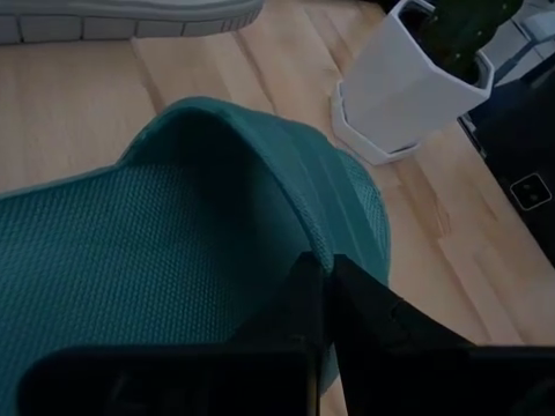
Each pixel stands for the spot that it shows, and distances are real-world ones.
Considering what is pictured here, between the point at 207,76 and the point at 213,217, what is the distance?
32.1 cm

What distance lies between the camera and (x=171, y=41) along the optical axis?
0.422 meters

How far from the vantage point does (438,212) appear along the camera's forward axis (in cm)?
46.4

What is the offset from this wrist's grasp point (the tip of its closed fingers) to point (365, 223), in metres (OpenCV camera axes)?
(0.016, -0.015, 0.019)

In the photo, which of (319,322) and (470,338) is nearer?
(319,322)

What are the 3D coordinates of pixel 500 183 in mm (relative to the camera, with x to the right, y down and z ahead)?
(341, -38, 557)

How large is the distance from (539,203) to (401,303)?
56.2 centimetres

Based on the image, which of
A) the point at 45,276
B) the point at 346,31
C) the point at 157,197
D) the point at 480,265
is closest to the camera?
the point at 45,276

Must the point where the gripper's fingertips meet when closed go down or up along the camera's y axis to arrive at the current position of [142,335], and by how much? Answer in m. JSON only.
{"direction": "down", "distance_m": 0.019}

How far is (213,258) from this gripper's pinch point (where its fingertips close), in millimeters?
44

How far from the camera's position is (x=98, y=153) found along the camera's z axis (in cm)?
16.6

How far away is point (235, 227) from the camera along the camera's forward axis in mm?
137

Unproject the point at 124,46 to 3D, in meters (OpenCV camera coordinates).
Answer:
(-0.080, -0.084, 0.198)

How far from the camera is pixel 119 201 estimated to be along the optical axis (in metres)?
0.128

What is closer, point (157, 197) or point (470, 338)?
point (157, 197)

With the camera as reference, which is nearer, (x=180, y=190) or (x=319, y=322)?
(x=319, y=322)

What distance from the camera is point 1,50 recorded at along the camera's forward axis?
0.169 metres

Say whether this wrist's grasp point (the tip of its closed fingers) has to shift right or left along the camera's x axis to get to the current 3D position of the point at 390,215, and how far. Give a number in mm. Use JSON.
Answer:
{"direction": "right", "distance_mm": 115}

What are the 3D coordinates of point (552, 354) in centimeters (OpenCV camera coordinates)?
(2.6, 1.4, 3.3)

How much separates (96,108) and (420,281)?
34.8 centimetres

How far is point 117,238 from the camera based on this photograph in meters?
0.124

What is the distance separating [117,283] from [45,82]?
0.109 metres

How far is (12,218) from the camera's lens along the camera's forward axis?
0.371 feet

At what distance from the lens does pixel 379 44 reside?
15.01 inches

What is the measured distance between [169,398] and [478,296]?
1.519 ft

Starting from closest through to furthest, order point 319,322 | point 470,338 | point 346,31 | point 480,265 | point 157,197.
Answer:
1. point 319,322
2. point 157,197
3. point 470,338
4. point 480,265
5. point 346,31

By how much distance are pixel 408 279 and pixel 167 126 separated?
1.108ft
